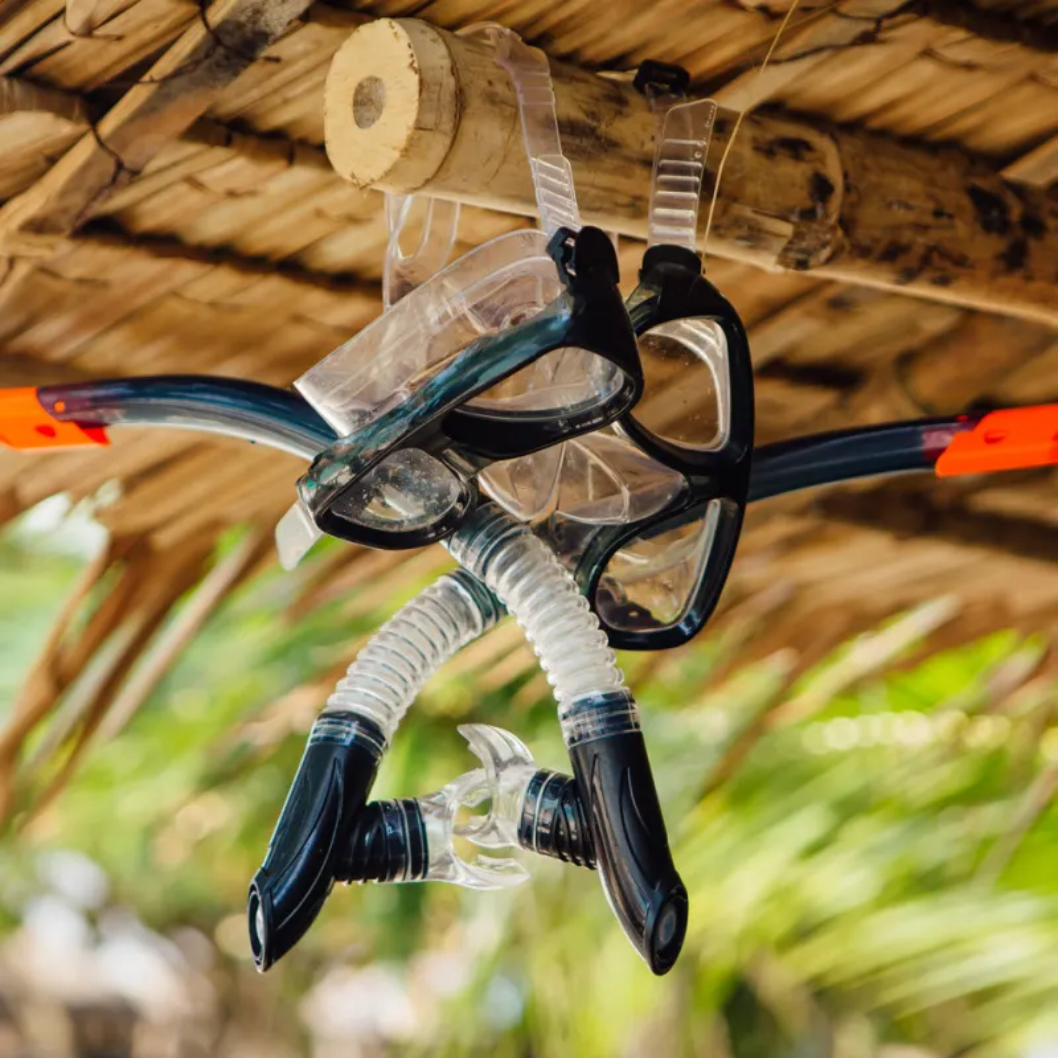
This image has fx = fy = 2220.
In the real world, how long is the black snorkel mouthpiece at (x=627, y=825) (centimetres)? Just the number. 12.1
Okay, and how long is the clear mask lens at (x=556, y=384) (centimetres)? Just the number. 6.8
